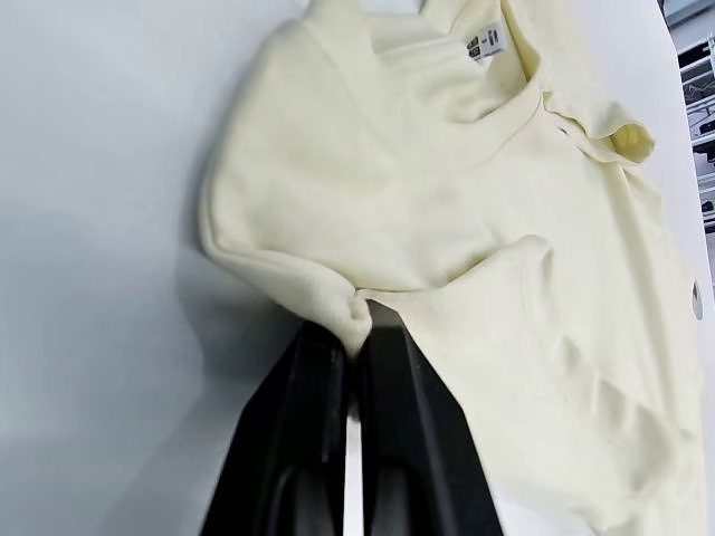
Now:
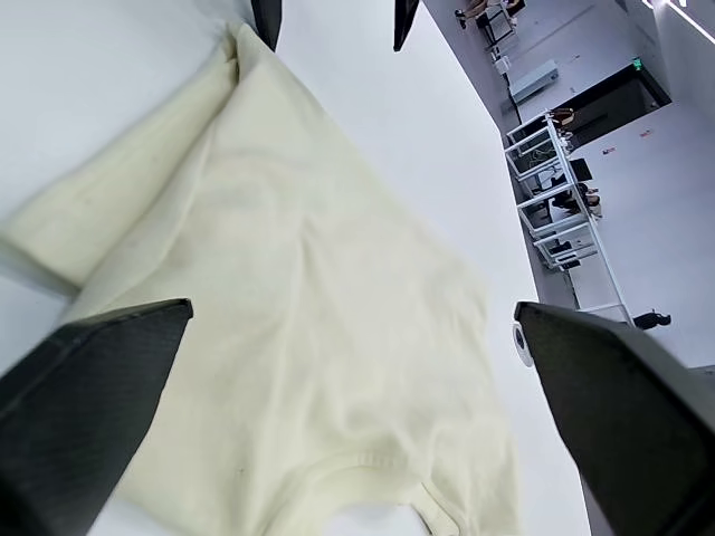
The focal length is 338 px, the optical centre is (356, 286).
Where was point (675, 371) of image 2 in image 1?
on the gripper
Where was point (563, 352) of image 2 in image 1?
on the gripper
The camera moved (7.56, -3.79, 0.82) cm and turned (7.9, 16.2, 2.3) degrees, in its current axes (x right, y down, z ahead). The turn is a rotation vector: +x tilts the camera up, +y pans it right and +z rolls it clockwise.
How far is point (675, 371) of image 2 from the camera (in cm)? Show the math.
Same point in image 1: it moves with the camera, so can't triangulate
Estimated depth ≈ 5.4 cm
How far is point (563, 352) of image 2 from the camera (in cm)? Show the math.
Same point in image 1: it moves with the camera, so can't triangulate
Estimated depth ≈ 7.7 cm
